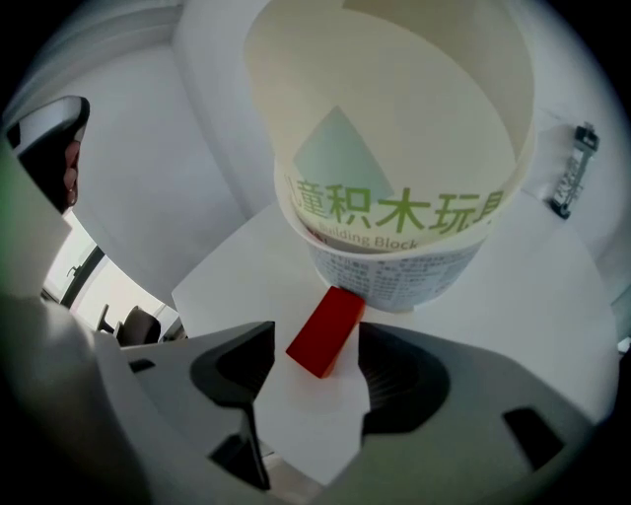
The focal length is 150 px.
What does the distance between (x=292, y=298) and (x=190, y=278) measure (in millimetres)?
198

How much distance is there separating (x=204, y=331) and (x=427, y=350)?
0.210 m

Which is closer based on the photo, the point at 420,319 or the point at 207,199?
the point at 420,319

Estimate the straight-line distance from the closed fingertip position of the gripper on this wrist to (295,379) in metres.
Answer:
0.062

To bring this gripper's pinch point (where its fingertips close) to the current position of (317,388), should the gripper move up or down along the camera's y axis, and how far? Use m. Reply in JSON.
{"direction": "down", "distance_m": 0.064}

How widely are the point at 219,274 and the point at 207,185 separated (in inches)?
46.28

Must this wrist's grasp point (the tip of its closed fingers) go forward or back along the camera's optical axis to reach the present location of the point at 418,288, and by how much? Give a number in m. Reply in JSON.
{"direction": "back", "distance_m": 0.025}

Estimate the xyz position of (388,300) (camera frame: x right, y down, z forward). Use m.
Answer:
(0.053, 0.036, 0.098)

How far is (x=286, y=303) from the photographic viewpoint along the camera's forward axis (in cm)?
15.0

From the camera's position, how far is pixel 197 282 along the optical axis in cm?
20.0

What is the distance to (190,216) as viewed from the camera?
0.949m

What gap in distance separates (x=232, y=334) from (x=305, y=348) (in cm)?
4.9

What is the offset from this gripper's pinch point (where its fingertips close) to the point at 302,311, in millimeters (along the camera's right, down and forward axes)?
(-6, 7, 34)

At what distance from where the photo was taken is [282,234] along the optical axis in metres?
0.231

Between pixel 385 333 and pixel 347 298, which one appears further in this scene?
pixel 347 298

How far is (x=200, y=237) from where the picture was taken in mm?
1064

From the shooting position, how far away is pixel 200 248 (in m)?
1.092

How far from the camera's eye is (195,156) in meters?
0.810

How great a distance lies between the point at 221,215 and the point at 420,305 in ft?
4.665

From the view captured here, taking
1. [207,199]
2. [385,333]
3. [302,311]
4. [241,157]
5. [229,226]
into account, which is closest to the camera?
[385,333]

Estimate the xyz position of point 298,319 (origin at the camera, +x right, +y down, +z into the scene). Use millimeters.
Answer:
(-17, 66, 136)

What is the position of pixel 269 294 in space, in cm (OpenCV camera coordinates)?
(-5.2, 5.0, 16.2)

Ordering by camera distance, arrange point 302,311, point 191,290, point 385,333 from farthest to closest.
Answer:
point 191,290 > point 302,311 > point 385,333

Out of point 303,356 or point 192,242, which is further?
point 192,242

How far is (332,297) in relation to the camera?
10.8cm

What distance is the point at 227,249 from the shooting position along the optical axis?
0.792 ft

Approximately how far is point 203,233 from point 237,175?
57.3 cm
